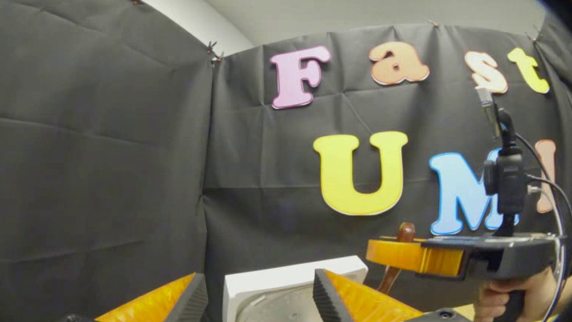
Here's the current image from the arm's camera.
I'd like the distance from the camera to point (296, 127).
Options: 26.6 in | 40.5 in
=> 40.5 in
Checking: how far is point (202, 65) from my camera right now?
Options: 45.2 in | 92.9 in
=> 45.2 in
How far is point (291, 188) from where the picture was taken?
Options: 37.7 in | 74.4 in
=> 37.7 in
Tell me how far it is between point (297, 136) and point (291, 188).
Options: 10.0 in | 22.3 in | 6.7 in | 15.0 in
=> 10.0 in
How far does point (171, 208) sit from point (224, 18)?
Options: 58.6 in | 98.8 in | 166.5 in
=> 98.8 in
How much distance separates the camera from point (171, 208)?
Options: 33.2 in | 51.1 in
=> 33.2 in
What is the distance between the camera and point (224, 18)?
Options: 86.9 in | 166.1 in
=> 86.9 in
What's the distance to point (75, 120) from the camera position?
Options: 19.4 in | 10.9 in | 34.4 in
=> 19.4 in
